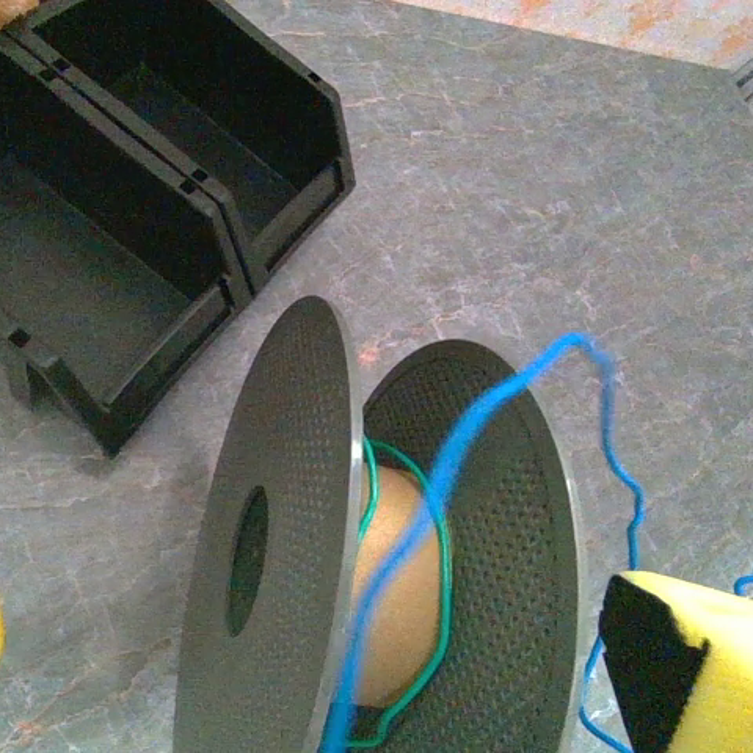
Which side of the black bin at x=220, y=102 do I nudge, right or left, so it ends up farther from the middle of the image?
right
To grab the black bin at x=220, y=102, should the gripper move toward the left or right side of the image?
left
